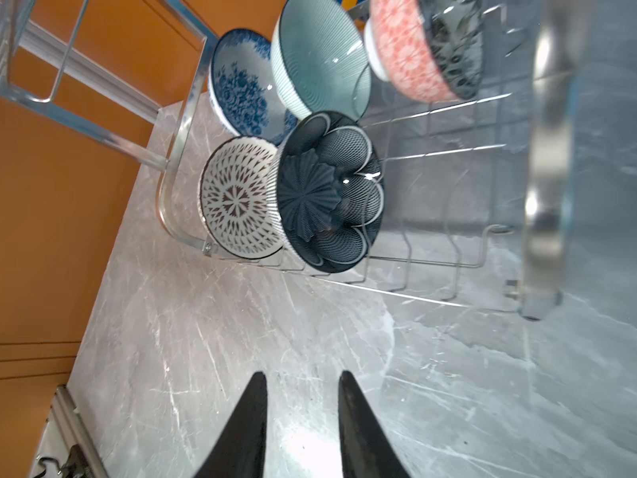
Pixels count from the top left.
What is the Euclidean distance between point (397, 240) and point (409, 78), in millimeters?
135 mm or so.
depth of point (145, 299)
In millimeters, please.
512 mm.
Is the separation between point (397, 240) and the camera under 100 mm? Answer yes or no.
no
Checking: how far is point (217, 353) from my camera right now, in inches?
Somewhere near 14.5 in.
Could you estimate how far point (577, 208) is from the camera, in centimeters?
20.5 cm or so.
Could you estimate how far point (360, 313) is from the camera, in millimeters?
The camera is 273 mm from point (360, 313).
